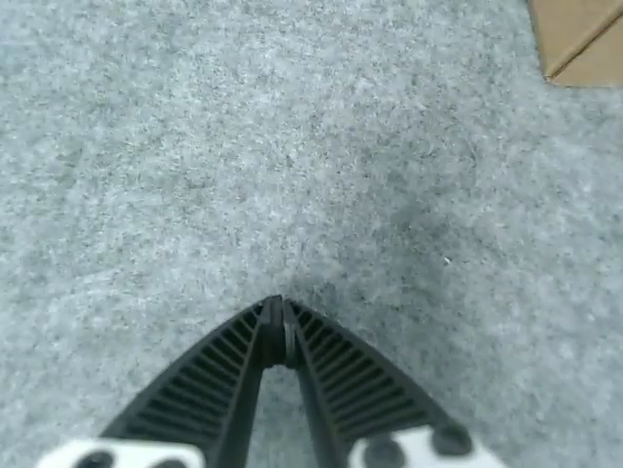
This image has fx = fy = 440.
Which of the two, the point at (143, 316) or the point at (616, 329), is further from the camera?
The point at (616, 329)
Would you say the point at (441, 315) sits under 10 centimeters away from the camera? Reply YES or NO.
NO
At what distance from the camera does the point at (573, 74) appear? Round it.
19 centimeters
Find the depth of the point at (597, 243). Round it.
18 centimeters
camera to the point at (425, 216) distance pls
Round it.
17 centimeters
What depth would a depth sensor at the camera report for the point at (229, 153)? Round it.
16 centimeters
